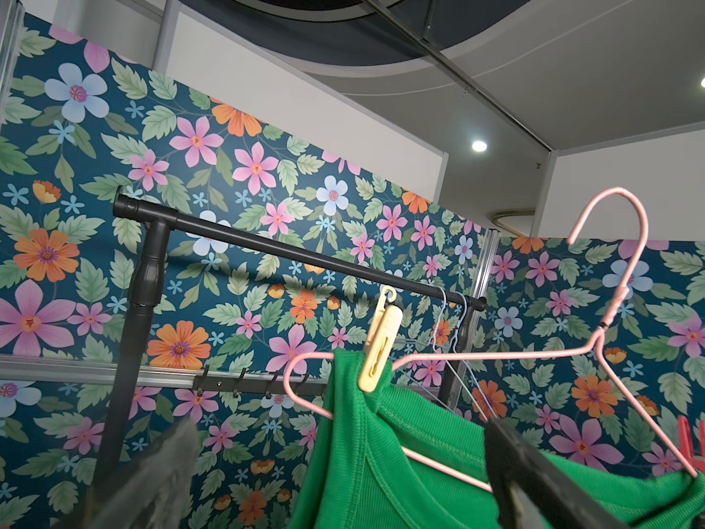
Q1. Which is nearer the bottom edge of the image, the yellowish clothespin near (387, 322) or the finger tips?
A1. the finger tips

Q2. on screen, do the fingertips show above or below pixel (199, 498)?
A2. above

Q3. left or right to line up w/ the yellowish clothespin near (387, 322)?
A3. right

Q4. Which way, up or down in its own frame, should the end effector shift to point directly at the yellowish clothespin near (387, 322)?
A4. down

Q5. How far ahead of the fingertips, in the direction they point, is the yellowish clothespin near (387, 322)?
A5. 0.127 meters

